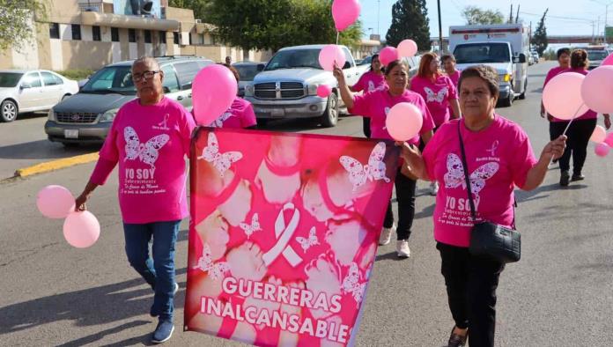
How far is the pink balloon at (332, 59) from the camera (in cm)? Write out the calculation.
Edge pixels: (318, 57), (345, 57)
Physical size ≈ 22.5 cm
Size in the image = 345 − 318 = 27 px
Focal length ≈ 600 px
Depth = focal length × physical size / size in the image = 600 × 22.5 / 27 = 500.0 cm
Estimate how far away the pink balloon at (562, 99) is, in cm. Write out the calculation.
Edge pixels: (565, 72), (565, 120)
Physical size ≈ 25.8 cm
Size in the image = 120 − 72 = 48 px
Depth = focal length × physical size / size in the image = 600 × 25.8 / 48 = 322.5 cm
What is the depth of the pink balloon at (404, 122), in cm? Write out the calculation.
Edge pixels: (404, 102), (404, 141)
Physical size ≈ 20.3 cm
Size in the image = 141 − 102 = 39 px
Depth = focal length × physical size / size in the image = 600 × 20.3 / 39 = 312.3 cm
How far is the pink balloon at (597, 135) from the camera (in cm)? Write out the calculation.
Edge pixels: (603, 127), (595, 143)
Physical size ≈ 13.1 cm
Size in the image = √((603 − 595)² + (143 − 127)²) = 18 px
Depth = focal length × physical size / size in the image = 600 × 13.1 / 18 = 436.7 cm
